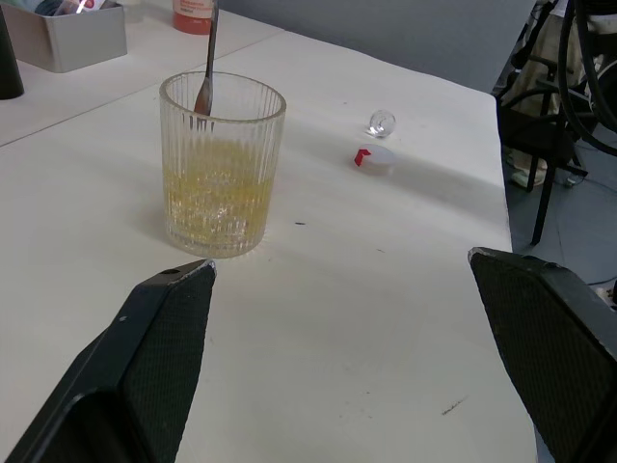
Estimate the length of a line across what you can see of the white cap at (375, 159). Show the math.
Actual span ≈ 3.8 cm
Edges: (357, 154), (392, 165)
Span in pixels = sqrt((392 - 357)^2 + (165 - 154)^2) = 37 px
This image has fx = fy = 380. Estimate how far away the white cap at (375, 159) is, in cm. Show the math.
Depth = focal length * actual span / span in pixels = 380 * 3.8 / 37 = 39.0 cm
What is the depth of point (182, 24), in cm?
57.6
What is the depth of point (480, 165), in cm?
43.7
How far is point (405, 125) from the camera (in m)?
0.479
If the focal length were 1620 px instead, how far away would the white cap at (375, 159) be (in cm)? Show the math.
Depth = focal length * actual span / span in pixels = 1620 * 3.8 / 37 = 166.4 cm
